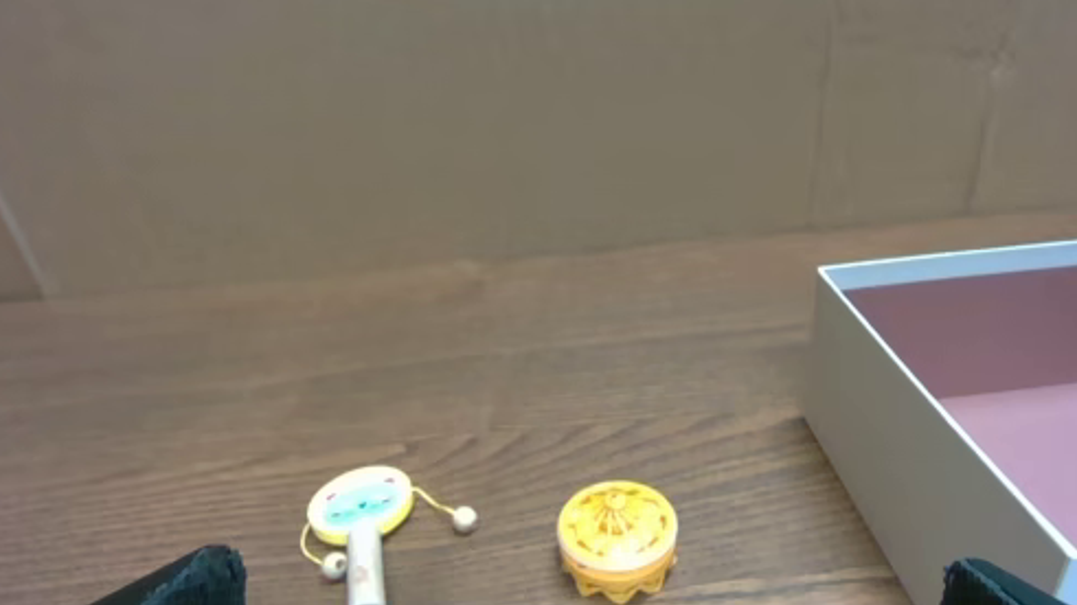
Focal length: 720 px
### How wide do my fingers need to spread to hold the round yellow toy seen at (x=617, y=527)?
4.8 cm

